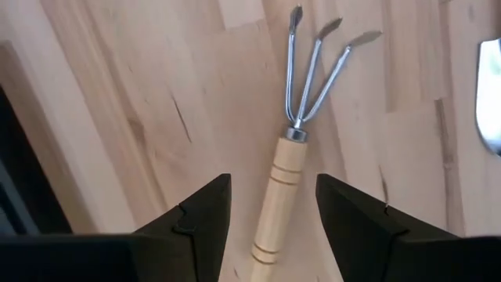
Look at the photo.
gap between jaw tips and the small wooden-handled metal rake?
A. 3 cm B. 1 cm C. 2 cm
A.
